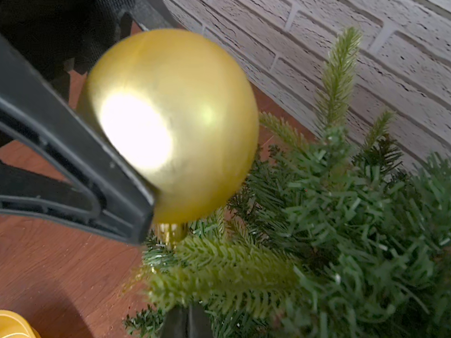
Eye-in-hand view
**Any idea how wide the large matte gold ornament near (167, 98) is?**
4.5 cm

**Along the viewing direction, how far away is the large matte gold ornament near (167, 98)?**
8.5 cm

